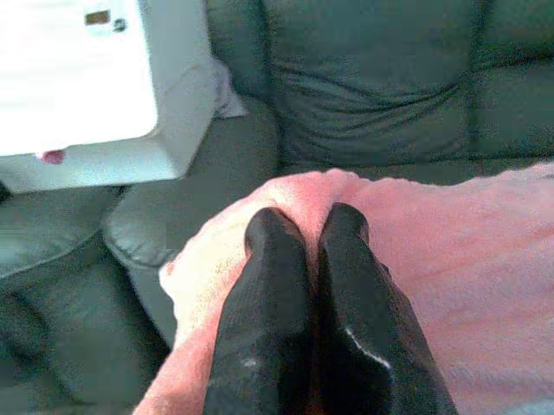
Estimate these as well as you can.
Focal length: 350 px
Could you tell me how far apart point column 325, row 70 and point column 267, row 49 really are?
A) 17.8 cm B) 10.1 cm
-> A)
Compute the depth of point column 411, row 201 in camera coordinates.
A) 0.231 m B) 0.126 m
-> B)
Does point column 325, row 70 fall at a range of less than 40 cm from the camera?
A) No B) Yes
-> A)
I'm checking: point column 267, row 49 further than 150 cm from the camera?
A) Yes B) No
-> B)
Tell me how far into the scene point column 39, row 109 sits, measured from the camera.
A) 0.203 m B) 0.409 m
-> B)
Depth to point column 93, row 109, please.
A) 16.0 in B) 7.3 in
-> A)
